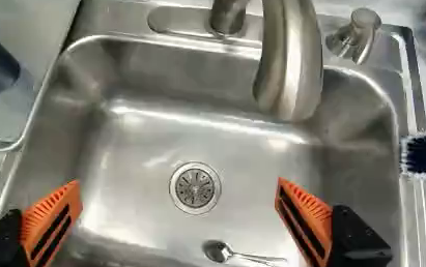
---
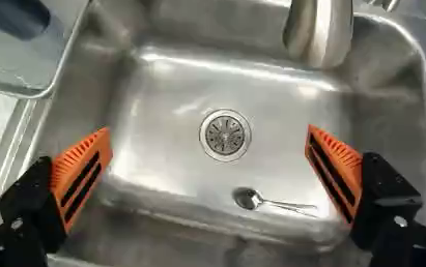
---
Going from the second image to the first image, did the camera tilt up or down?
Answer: up
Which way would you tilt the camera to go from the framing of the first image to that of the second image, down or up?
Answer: down
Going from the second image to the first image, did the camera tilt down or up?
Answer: up
